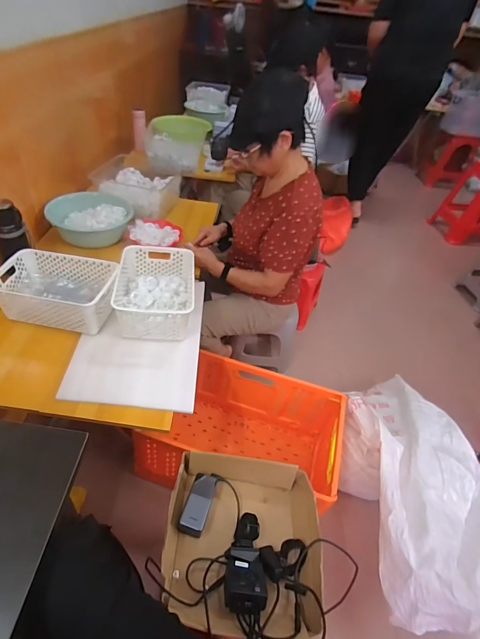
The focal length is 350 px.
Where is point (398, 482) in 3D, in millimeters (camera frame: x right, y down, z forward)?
(448, 481, 1010)

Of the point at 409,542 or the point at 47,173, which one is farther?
the point at 47,173

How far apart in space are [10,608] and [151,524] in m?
0.853

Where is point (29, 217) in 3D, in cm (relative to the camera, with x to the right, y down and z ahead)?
(-71.3, -32.9, 116.5)

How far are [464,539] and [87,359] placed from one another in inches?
42.86

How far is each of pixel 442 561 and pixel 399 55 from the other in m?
2.634

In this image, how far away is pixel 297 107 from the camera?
1085 mm

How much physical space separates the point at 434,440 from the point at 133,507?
1002 millimetres

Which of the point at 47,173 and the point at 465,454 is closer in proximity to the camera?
the point at 465,454

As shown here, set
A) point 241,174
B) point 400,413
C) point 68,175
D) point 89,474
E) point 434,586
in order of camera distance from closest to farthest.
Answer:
point 434,586, point 89,474, point 400,413, point 68,175, point 241,174

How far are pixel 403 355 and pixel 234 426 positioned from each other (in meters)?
1.154

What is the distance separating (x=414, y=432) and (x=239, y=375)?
1.969 feet

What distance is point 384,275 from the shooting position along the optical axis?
2494mm

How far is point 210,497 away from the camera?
724mm

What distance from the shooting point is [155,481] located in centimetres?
107.3

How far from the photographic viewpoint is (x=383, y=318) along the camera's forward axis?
2.175 metres

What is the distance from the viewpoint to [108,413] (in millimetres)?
736

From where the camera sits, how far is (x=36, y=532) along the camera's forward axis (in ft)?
1.158

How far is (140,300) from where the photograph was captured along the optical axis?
97.6 centimetres

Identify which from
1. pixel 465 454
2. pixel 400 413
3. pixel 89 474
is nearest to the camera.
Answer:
pixel 89 474

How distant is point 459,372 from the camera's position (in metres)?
1.977

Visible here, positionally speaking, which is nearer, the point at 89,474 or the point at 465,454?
the point at 89,474

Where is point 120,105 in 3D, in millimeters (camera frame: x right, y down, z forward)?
(-702, -1167, 2145)
